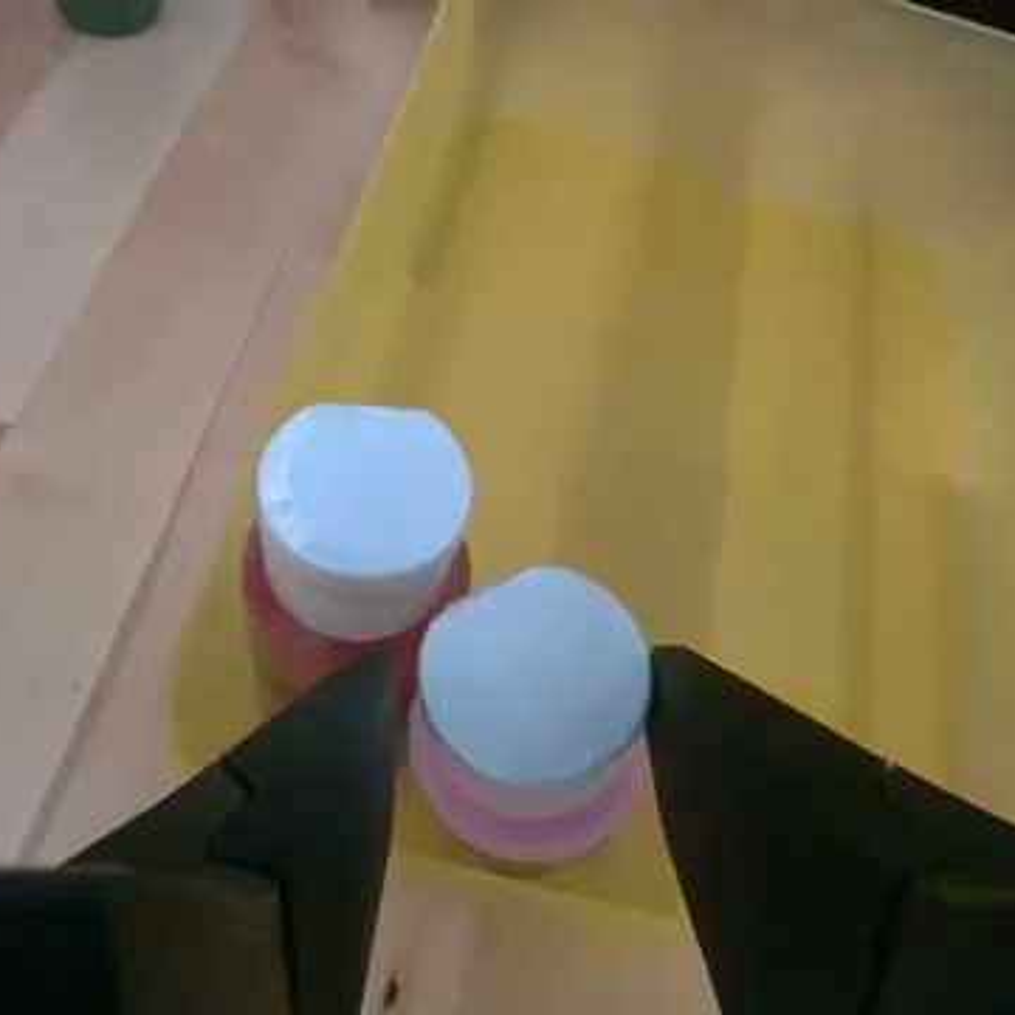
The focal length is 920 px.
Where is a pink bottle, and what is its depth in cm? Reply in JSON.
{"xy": [528, 717], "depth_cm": 9.9}
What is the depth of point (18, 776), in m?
0.183
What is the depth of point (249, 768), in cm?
7.2
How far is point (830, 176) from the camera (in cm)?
30.8
